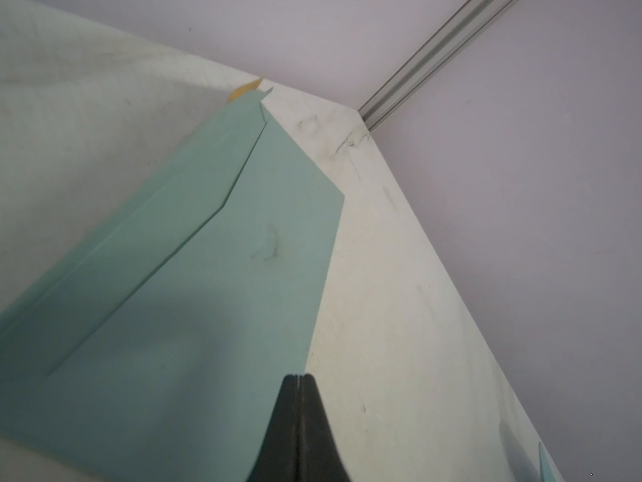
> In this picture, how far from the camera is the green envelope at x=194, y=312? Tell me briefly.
Its depth is about 0.12 m.
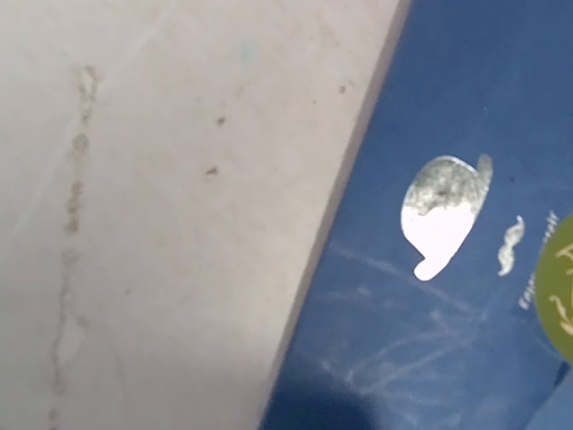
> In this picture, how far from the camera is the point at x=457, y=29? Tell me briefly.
Its depth is about 0.10 m.
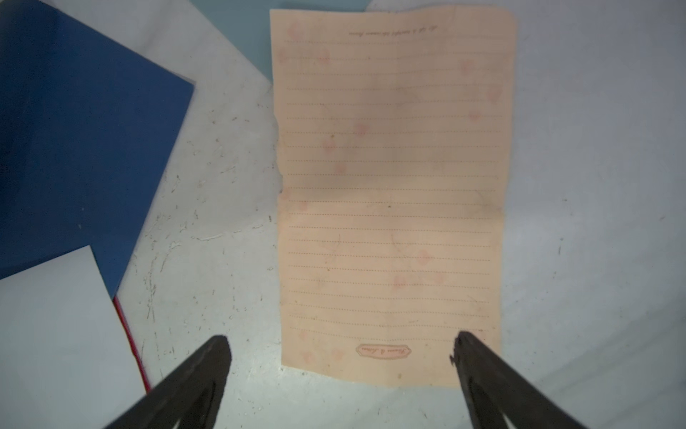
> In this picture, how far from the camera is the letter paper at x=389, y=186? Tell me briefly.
Its depth is about 0.15 m.
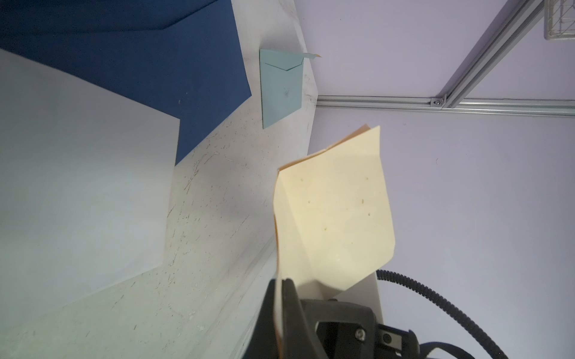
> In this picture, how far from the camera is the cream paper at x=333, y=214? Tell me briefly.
Its depth is about 0.13 m.
